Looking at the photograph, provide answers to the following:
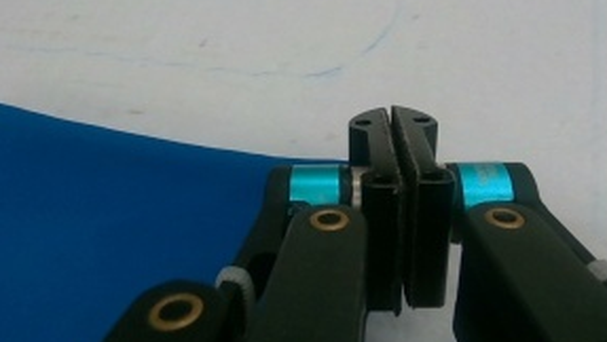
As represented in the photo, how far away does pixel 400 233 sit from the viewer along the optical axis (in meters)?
0.086

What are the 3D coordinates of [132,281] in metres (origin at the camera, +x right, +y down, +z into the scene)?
(-0.048, 0.032, 0.137)

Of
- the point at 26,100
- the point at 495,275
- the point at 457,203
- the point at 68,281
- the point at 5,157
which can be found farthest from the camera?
the point at 26,100

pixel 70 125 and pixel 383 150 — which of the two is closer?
pixel 383 150

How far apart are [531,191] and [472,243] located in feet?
0.072

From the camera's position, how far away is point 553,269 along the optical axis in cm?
6.0

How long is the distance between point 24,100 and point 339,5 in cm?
13.7

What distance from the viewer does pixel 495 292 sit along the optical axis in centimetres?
6.3

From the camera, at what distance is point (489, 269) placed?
0.065 metres

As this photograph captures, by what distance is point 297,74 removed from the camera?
0.170 meters

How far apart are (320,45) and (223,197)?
70mm

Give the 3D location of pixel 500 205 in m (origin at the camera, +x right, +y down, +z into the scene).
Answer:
(0.033, 0.006, 0.075)

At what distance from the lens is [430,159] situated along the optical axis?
0.087m

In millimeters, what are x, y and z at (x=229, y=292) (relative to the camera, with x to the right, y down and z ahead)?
(-10, 17, 65)

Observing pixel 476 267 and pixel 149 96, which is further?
pixel 149 96

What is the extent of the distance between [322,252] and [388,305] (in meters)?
0.030

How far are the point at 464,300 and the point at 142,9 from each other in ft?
0.643

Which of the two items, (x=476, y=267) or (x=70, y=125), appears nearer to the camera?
(x=476, y=267)

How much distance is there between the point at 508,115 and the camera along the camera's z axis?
139 mm

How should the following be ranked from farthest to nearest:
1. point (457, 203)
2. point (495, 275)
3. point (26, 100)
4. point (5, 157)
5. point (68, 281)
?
point (26, 100) > point (5, 157) > point (68, 281) > point (457, 203) > point (495, 275)

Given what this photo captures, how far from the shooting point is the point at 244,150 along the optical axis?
6.19 inches

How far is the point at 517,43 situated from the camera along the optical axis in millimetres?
153

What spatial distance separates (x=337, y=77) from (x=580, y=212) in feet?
0.295
